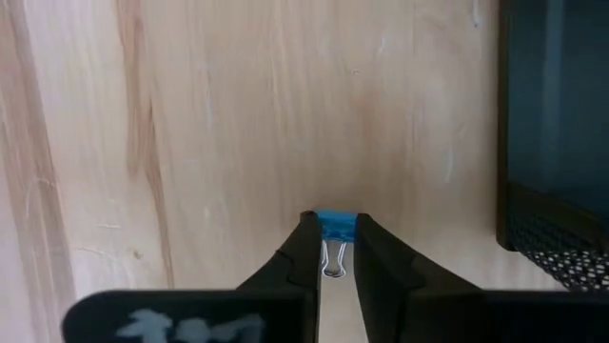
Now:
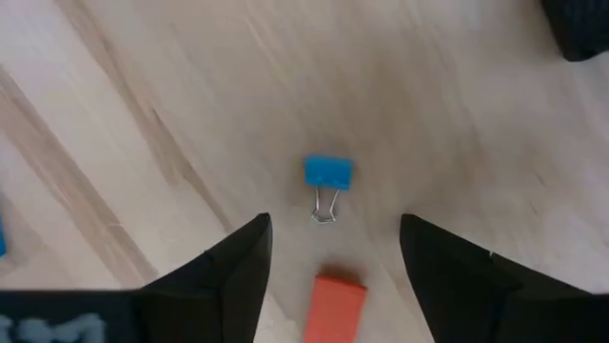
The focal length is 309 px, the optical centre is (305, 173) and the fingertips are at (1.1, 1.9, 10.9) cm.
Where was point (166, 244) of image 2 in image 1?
[95, 226]
